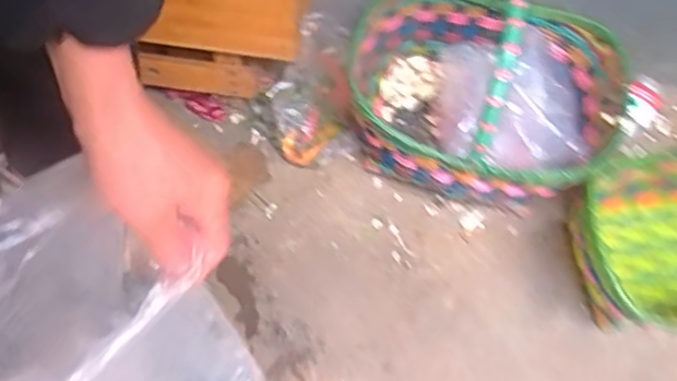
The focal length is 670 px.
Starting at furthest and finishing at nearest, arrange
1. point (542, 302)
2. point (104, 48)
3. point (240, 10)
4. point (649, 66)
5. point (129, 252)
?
point (649, 66)
point (542, 302)
point (240, 10)
point (129, 252)
point (104, 48)

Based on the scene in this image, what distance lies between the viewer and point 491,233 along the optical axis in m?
1.05

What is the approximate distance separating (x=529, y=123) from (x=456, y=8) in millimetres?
221

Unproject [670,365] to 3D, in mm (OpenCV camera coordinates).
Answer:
(484, 253, 971)

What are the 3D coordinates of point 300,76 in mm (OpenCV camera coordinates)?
(-59, -180, 1046)

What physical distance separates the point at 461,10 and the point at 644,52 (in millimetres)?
334

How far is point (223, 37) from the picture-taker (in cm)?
96.0

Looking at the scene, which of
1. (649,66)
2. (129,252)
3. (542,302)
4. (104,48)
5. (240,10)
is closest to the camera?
(104,48)

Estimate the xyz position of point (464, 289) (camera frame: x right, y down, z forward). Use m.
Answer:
(0.194, 0.151, 1.026)

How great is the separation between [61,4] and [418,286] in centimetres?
77.6

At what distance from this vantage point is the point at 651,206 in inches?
41.61

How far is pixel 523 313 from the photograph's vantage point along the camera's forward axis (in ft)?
3.32

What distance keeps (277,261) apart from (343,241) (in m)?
0.11

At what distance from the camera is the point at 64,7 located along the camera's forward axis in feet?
1.12

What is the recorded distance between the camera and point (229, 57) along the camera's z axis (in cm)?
103.3

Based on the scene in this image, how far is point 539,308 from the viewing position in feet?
3.33

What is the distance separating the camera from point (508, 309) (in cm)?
101.4

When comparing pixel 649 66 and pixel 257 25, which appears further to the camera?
pixel 649 66

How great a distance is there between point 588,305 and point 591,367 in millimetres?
89

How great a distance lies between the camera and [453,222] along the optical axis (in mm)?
1061

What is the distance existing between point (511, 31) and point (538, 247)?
39.0 cm

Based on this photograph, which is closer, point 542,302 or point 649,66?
point 542,302
